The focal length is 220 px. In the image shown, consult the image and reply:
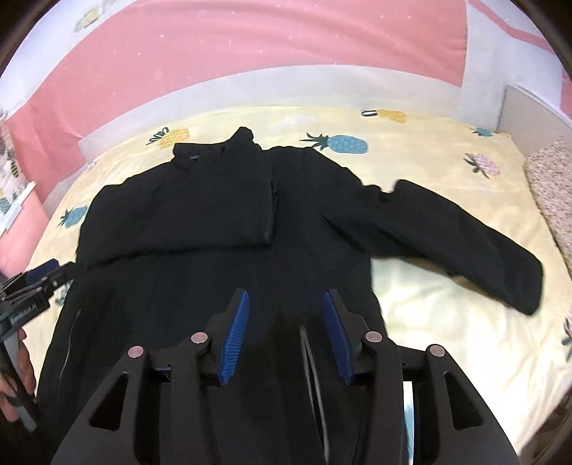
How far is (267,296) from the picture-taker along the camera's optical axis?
22.9 centimetres

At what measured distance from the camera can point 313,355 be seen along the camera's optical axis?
0.186 m

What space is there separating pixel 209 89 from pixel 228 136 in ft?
0.763

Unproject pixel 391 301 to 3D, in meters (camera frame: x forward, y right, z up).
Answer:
(0.242, 0.131, -0.072)

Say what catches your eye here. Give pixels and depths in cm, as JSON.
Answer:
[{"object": "black jacket", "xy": [222, 221], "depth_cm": 29.6}, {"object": "pineapple-print sheet", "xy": [447, 314], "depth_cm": 21.6}]

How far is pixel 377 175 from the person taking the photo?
1.359ft

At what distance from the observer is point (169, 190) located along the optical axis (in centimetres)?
35.4

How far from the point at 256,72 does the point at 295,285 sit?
671 millimetres

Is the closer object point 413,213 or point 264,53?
point 413,213

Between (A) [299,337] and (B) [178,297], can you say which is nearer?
(A) [299,337]

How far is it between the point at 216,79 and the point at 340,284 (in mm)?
718

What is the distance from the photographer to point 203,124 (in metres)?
0.604

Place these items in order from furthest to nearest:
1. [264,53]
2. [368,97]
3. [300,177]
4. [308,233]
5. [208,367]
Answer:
1. [368,97]
2. [264,53]
3. [300,177]
4. [308,233]
5. [208,367]

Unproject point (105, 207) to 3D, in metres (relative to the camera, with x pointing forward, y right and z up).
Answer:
(0.314, -0.338, 0.066)

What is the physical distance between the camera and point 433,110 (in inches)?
23.12

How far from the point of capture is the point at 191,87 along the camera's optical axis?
22.05 inches

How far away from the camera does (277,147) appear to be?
404mm

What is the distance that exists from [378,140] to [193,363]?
0.610 m
